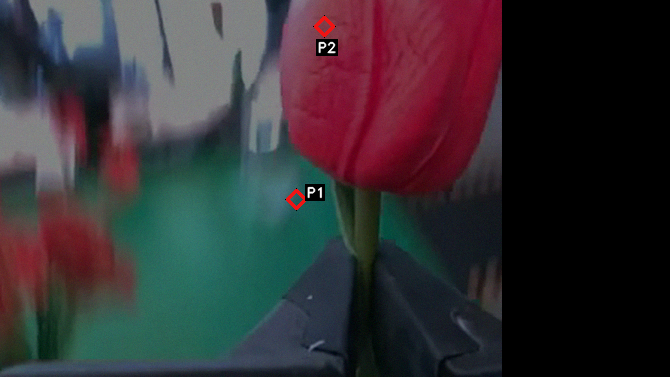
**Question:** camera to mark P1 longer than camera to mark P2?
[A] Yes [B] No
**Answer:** [A]

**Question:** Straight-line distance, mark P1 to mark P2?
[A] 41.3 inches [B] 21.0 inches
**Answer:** [B]

